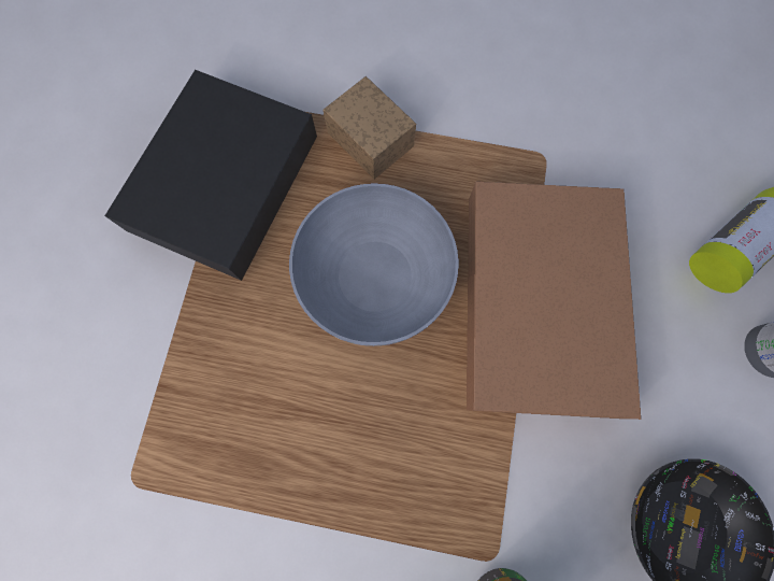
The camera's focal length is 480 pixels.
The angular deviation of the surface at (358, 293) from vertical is 90°.
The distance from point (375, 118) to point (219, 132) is 14.6 cm.
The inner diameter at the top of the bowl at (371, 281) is 13.9 cm.
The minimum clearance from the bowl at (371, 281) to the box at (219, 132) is 4.2 cm.
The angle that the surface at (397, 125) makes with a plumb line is 90°.
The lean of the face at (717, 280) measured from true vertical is 0°.
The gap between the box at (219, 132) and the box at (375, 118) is 1.1 cm.
